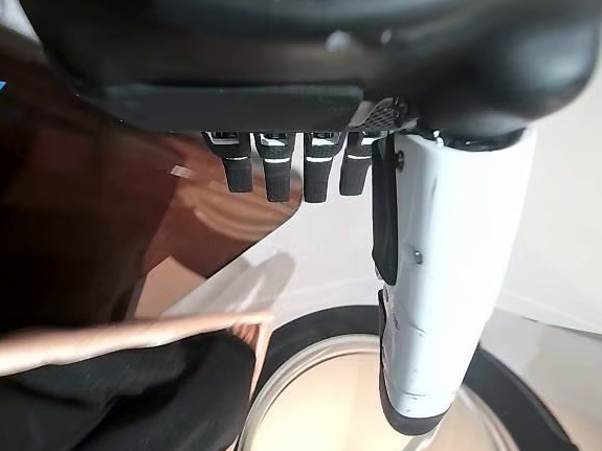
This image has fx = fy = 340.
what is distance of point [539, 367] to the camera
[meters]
roughly 0.94 m
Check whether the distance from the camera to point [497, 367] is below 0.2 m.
no
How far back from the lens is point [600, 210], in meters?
roughly 1.04 m
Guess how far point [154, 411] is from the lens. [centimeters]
roughly 17 cm
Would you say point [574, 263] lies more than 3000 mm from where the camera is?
no
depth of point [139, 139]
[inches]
roughly 8 in
